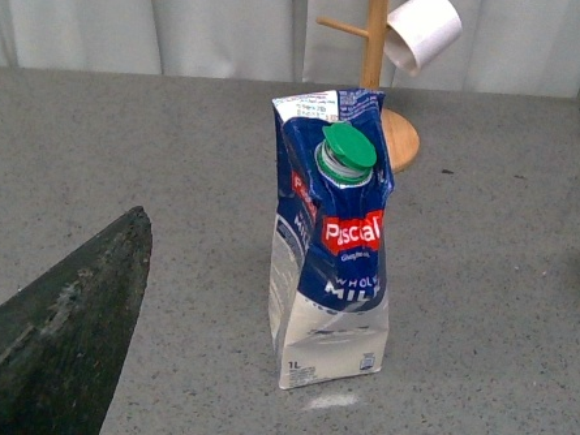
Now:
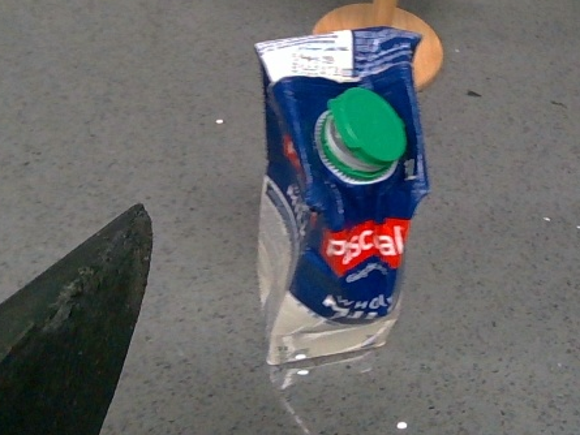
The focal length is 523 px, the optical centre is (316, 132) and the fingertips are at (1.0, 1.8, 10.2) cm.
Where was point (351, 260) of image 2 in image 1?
[343, 243]
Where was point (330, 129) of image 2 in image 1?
[324, 149]
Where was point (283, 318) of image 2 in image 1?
[294, 323]
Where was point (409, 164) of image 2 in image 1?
[381, 173]
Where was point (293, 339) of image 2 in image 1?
[302, 353]
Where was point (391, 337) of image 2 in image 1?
[386, 364]
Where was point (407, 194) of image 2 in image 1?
[380, 193]
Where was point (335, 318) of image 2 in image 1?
[335, 303]
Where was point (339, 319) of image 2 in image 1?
[337, 304]
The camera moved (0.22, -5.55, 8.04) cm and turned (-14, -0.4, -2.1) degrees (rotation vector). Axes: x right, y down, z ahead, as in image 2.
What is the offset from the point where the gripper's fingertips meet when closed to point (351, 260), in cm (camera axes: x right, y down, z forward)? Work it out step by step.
Same point in image 1: (343, 243)
Lens distortion: small
With the camera's turn undone = (343, 243) rotated by (14, 0.4, 2.1) degrees = (344, 115)
Disparity in y = 115 - 260 = -145 px
Pixels from centre = 115 - 132 = -17 px
Depth = (focal length * move down - pixels from centre * move ahead) / disparity = (523 * (-5.55) - (-17) * 8.04) / (-145) = (-2902.65 - (-136.68)) / (-145) = -2765.97 / (-145) = 19.1 cm
Right of the camera = (x - centre x) * depth / focal length = (351 - 316) * 19.1 / 523 = 1.3 cm
Down from the camera = (y - centre y) * depth / focal length = (260 - 132) * 19.1 / 523 = 4.7 cm
Offset = (right, down, depth) - fingertips = (1.3, 4.7, 19.1) - (1.0, 1.8, 10.2) = (0.3, 2.9, 8.9) cm
Between the fingers? no
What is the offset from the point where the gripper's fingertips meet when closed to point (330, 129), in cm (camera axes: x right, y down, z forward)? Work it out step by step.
Same point in image 1: (324, 149)
Lens distortion: small
With the camera's turn undone = (324, 149) rotated by (14, 0.4, 2.1) degrees = (330, 20)
Disparity in y = 20 - 129 = -109 px
Pixels from centre = 20 - 132 = -112 px
Depth = (focal length * move down - pixels from centre * move ahead) / disparity = (523 * (-5.55) - (-112) * 8.04) / (-109) = (-2902.65 - (-900.48)) / (-109) = -2002.17 / (-109) = 18.4 cm
Right of the camera = (x - centre x) * depth / focal length = (330 - 316) * 18.4 / 523 = 0.5 cm
Down from the camera = (y - centre y) * depth / focal length = (129 - 132) * 18.4 / 523 = -0.1 cm
Offset = (right, down, depth) - fingertips = (0.5, -0.1, 18.4) - (1.0, 1.8, 10.2) = (-0.5, -1.9, 8.2) cm
Between the fingers? no
